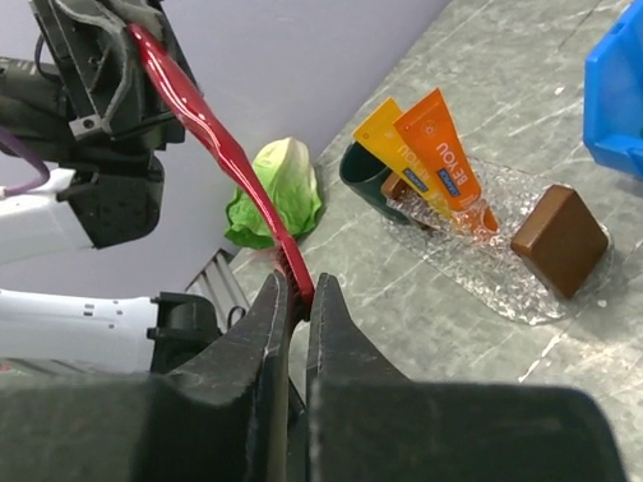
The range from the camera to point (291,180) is 71.4 centimeters.
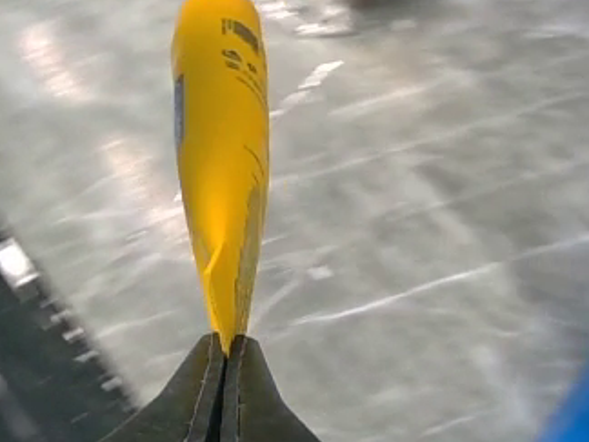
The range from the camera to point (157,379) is 41.7 centimeters.
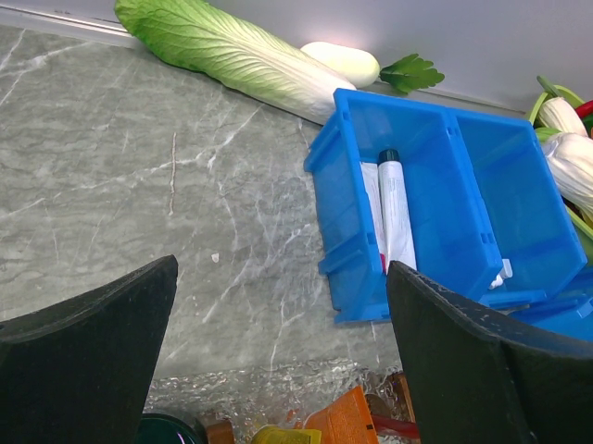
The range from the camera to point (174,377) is 33.4 centimeters.
